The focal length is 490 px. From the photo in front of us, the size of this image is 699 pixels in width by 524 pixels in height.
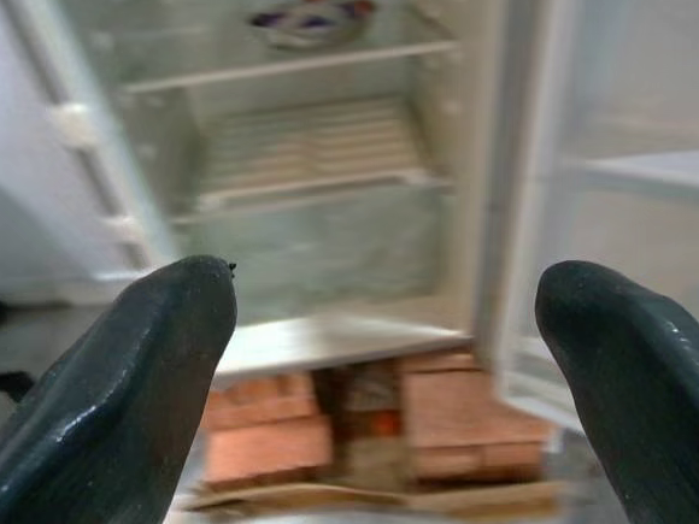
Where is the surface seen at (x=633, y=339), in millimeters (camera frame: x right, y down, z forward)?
(41, 11, 71)

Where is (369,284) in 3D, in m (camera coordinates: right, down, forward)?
(0.032, 0.037, 0.797)

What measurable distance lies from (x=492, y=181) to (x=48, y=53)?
1.451 feet

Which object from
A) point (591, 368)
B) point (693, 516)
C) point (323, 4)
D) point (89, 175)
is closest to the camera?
point (693, 516)

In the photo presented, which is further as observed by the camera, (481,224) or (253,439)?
(253,439)

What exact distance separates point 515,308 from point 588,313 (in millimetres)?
451

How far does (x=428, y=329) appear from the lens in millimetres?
774

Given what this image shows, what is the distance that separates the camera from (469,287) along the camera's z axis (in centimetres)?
70.5

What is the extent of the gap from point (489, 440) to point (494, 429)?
0.073 feet

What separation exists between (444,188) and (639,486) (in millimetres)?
628

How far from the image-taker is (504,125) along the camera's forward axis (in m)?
0.481

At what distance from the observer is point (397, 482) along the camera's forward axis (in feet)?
2.643

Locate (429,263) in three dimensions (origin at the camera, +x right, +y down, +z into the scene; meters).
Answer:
(0.128, 0.002, 0.788)

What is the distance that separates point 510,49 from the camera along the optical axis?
452 mm

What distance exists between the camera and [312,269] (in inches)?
29.94

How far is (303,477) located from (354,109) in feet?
1.993

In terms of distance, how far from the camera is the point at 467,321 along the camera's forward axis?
2.470ft

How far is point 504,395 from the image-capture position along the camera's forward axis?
1.984ft

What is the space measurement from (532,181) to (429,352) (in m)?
0.430

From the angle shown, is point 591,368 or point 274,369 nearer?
point 591,368

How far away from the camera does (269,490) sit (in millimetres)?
784

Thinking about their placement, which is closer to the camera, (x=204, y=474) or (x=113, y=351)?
(x=113, y=351)

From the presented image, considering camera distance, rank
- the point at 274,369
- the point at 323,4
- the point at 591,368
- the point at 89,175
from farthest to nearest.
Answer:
the point at 274,369
the point at 323,4
the point at 89,175
the point at 591,368
